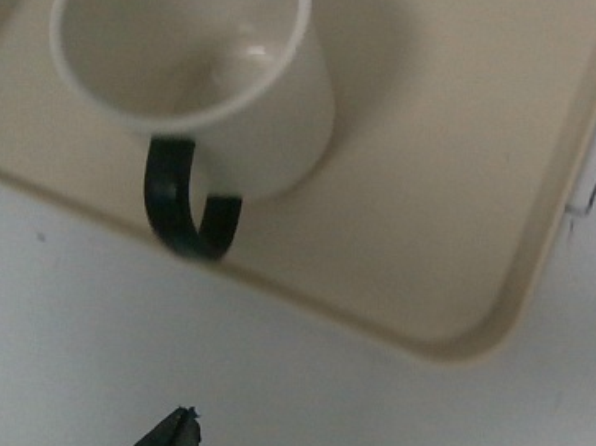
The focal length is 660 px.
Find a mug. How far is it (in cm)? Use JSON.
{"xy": [181, 28], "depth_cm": 30.1}
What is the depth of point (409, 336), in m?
0.285
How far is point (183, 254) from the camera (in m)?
0.258
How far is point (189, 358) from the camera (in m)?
0.291
